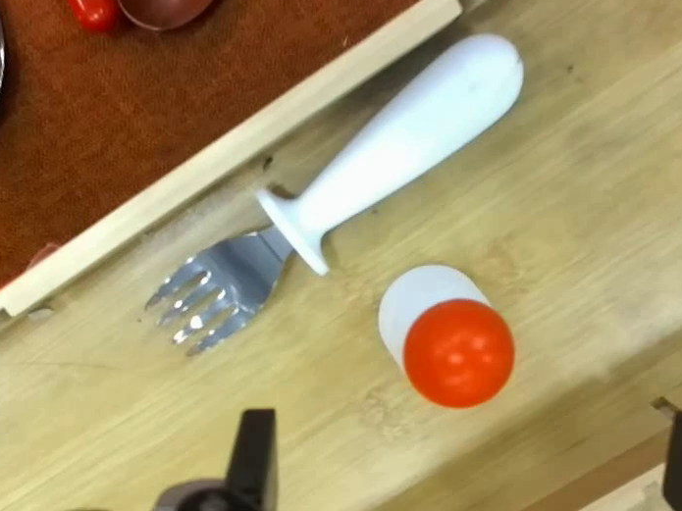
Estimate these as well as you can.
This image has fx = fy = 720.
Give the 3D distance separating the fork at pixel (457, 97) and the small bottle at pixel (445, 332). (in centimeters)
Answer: About 7.1cm
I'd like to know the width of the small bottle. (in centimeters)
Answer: About 2.8cm
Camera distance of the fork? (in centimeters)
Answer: About 20.3cm
